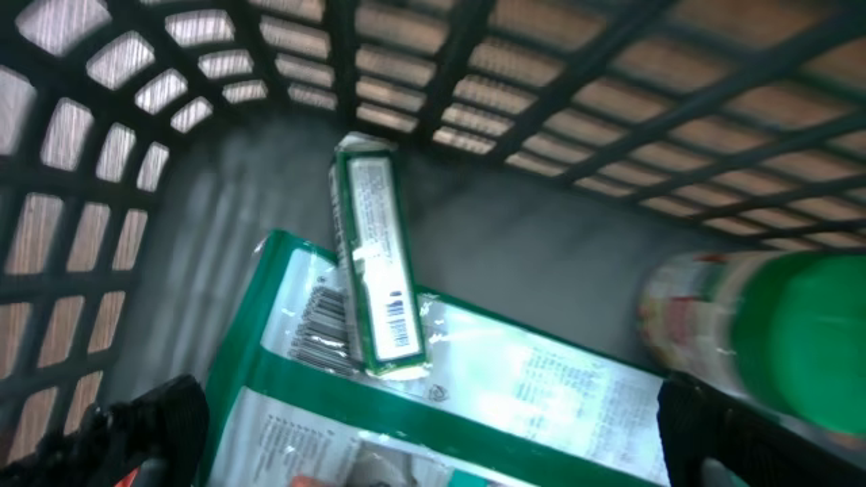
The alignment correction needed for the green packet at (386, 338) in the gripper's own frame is 18 millimetres to the left and 38 millimetres down.
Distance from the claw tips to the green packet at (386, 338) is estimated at 82 millimetres.
